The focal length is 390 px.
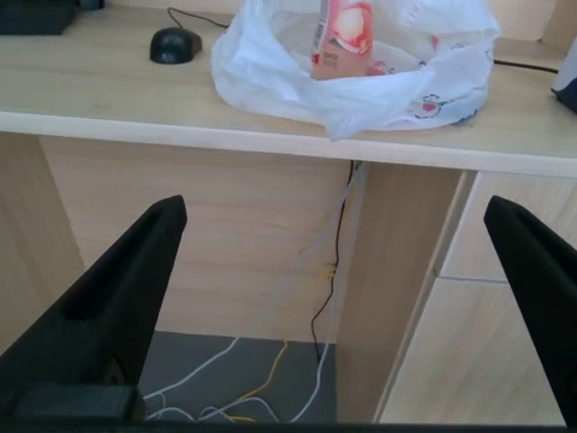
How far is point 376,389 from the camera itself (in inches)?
24.24

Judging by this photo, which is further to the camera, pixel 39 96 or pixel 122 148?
pixel 122 148

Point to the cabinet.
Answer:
(527,349)

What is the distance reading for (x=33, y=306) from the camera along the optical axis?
910 mm

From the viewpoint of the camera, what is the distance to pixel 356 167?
0.809 meters

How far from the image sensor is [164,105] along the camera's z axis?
36.3 centimetres

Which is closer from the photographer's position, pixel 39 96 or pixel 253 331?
pixel 39 96

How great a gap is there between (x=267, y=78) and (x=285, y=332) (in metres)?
1.020

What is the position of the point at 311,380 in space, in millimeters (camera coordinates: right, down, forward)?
(67, 476, 1119)

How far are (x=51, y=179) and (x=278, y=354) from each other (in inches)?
29.76

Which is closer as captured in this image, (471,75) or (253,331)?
(471,75)

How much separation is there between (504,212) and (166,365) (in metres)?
1.196

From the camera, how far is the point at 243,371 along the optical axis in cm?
113.6

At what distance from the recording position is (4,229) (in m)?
0.802

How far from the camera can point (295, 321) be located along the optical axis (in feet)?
3.798

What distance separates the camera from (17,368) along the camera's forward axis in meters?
0.069

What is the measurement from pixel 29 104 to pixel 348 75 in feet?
0.992

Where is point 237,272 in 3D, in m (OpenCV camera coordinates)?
(-0.139, 0.153, 1.063)
